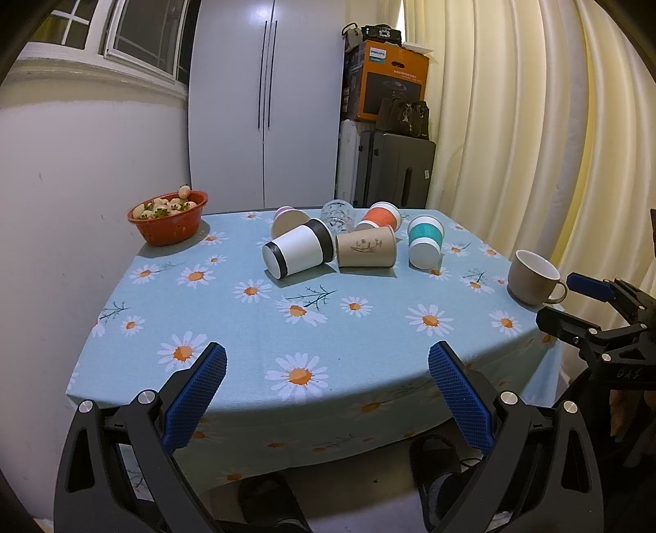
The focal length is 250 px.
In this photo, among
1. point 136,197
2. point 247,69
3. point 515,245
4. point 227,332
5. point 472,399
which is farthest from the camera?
point 247,69

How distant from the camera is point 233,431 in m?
0.208

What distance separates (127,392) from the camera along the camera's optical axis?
0.177m

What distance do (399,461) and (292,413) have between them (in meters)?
0.467

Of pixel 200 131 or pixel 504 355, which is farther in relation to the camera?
pixel 200 131

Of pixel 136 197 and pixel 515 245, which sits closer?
pixel 136 197

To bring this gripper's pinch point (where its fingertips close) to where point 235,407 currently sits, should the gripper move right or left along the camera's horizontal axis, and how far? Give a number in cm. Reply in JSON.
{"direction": "left", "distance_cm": 8.5}

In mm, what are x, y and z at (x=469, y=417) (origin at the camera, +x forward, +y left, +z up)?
(67, -48, -49)

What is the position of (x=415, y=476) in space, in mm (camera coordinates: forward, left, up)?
(432, -205, -479)

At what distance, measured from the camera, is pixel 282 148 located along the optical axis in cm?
150.0

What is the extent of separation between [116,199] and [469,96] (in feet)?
5.307

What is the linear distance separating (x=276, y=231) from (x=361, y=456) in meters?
0.543

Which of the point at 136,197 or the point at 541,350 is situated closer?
the point at 541,350

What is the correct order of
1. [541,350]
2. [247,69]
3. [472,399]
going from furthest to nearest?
[247,69] → [541,350] → [472,399]

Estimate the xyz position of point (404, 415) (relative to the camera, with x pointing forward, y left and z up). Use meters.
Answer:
(0.294, -0.102, -0.190)

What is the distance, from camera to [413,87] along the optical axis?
46.39 inches

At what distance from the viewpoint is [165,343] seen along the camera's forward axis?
9.57 inches

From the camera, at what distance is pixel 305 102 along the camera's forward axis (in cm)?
136.0

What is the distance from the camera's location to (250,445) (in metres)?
0.234

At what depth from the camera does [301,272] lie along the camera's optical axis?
15.35 inches

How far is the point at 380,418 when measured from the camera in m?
0.276

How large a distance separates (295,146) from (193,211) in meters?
1.309

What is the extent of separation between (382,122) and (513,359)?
52.83 inches

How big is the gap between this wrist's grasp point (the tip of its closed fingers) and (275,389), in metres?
0.124

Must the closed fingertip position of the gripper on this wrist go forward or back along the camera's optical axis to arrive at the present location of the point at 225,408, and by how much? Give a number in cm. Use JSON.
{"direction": "forward", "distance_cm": 6.4}

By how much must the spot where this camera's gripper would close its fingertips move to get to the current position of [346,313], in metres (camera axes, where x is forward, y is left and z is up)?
(0.188, -0.022, -0.015)

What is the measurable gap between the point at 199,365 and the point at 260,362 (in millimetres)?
170
